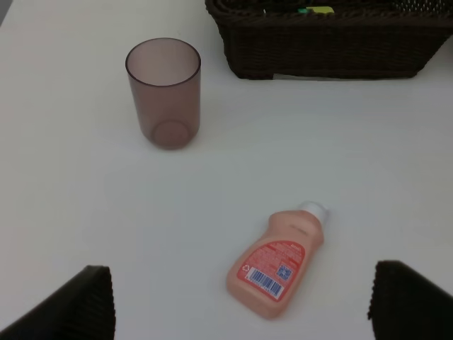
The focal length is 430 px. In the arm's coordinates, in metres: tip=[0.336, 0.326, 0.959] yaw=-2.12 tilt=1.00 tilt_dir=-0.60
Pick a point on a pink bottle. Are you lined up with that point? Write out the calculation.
Pink bottle: at (278, 261)
Where the gripper would land, going straight down: below the image
Offset right in the image ≈ 0.056 m
Offset up in the image ≈ 0.098 m
Image right, in the arm's axes = (cos(yaw), sin(yaw)) = (cos(-2.12), sin(-2.12)) = (-0.522, -0.853)
Image up, in the arm's axes = (-sin(yaw), cos(yaw)) = (0.853, -0.522)
Move = offset right * image right + offset up * image up = 0.056 * (-0.522, -0.853) + 0.098 * (0.853, -0.522) = (0.054, -0.099) m
Target = tip + move = (0.336, 0.326) + (0.054, -0.099) = (0.390, 0.227) m
Length of the move = sqrt(0.054^2 + (-0.099)^2) = 0.113 m
Lined up (within 0.02 m)? 0.113 >= 0.02, so no
